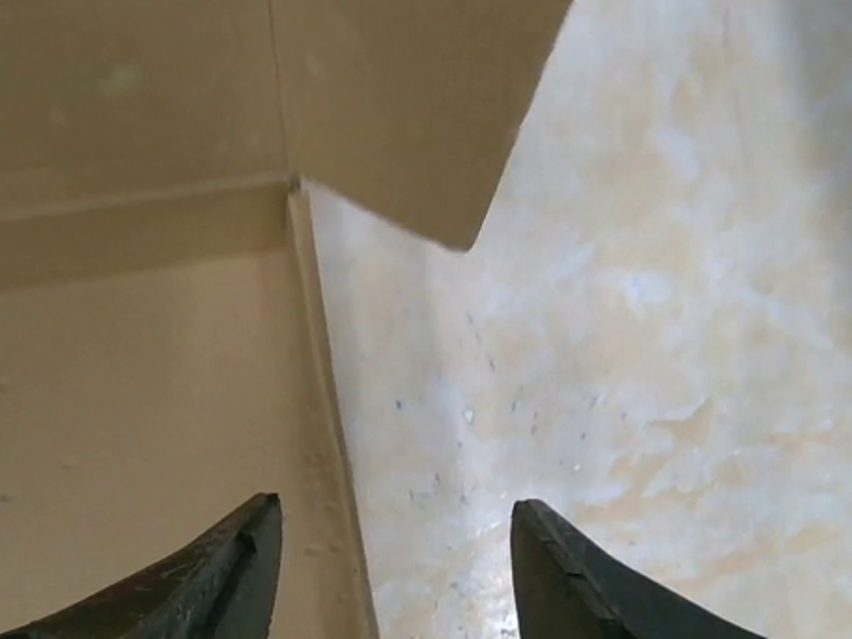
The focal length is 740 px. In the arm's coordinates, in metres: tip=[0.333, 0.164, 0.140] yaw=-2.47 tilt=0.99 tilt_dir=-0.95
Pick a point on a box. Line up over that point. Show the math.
Box: pixel (68, 335)
Spot straight below the gripper: (367, 518)
Offset right in the image: about -0.108 m
Offset up in the image: about 0.065 m
Image right, in the arm's axes = (cos(yaw), sin(yaw)) = (cos(-2.47), sin(-2.47)) = (-0.783, -0.622)
Image up, in the arm's axes = (-sin(yaw), cos(yaw)) = (0.622, -0.783)
Move = offset right * image right + offset up * image up = -0.108 * (-0.783, -0.622) + 0.065 * (0.622, -0.783) = (0.125, 0.016) m
Goal = tip + move = (0.333, 0.164) + (0.125, 0.016) = (0.458, 0.180) m
Length of the move = sqrt(0.125^2 + 0.016^2) = 0.126 m
Lined up before the move (within 0.02 m)? 0.126 >= 0.02, so no
